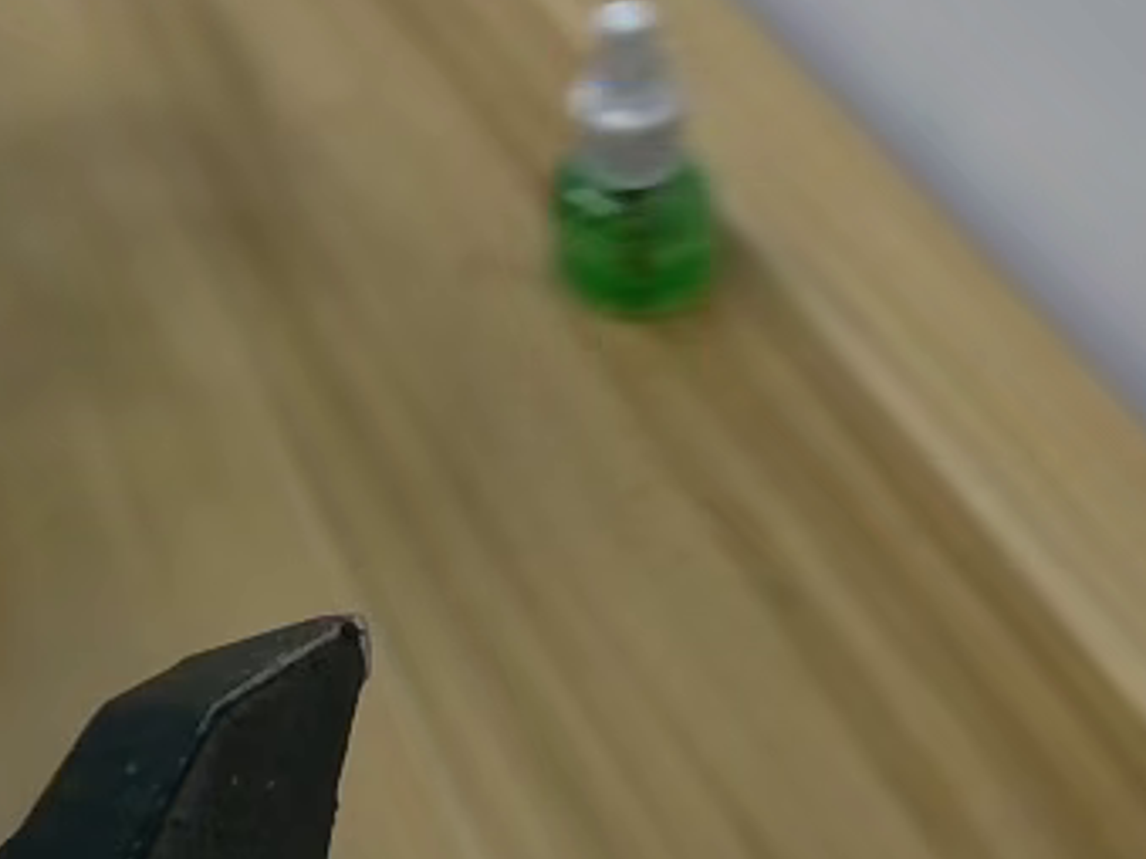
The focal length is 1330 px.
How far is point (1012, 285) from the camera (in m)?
0.375
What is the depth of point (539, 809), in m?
0.277
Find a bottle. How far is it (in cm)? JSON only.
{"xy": [630, 194], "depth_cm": 33.1}
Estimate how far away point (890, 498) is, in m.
0.328
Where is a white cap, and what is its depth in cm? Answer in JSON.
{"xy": [623, 99], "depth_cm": 31.7}
